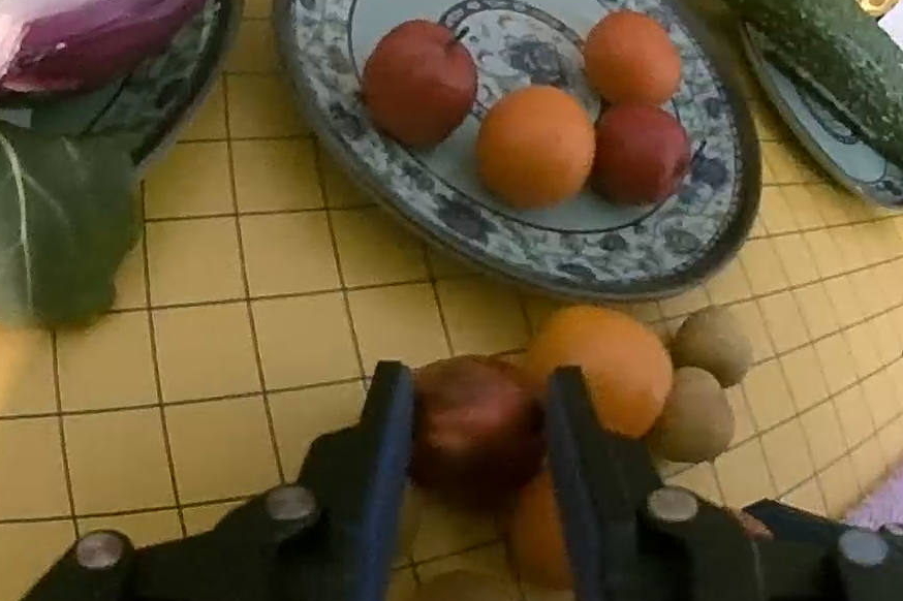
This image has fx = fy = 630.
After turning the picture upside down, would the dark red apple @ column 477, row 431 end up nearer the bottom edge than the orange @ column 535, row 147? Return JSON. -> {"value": "no"}
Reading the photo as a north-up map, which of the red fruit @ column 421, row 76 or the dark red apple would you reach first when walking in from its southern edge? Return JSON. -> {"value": "the dark red apple"}
